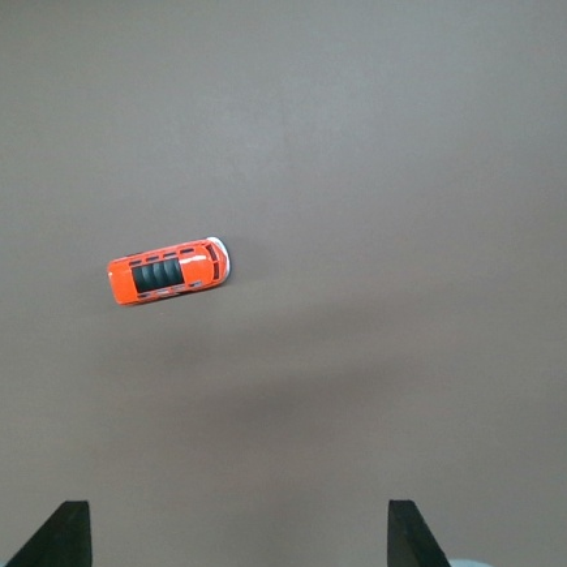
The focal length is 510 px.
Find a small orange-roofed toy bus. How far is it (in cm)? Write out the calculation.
Position in the image: (194, 266)
Edge pixels: (111, 284), (228, 258)
Span in pixels = √((228 - 111)² + (284 - 258)²) = 120 px
True span ≈ 12.4 cm
Depth = focal length · true span / span in pixels = 510 · 12.4 / 120 = 52.7 cm
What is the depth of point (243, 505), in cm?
62.1
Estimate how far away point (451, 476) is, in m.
0.609
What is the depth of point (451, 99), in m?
0.527
